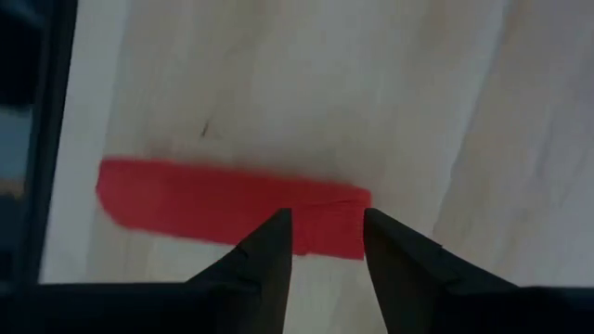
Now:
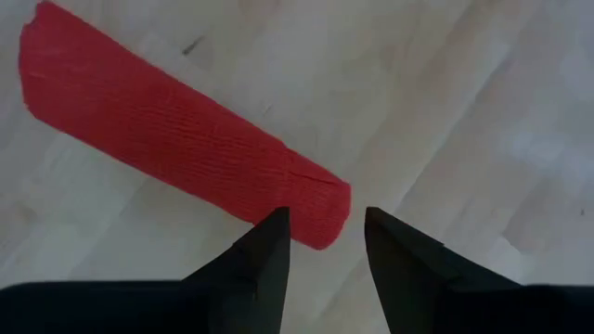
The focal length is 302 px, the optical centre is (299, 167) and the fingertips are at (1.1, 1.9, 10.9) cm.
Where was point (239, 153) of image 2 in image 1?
[261, 200]
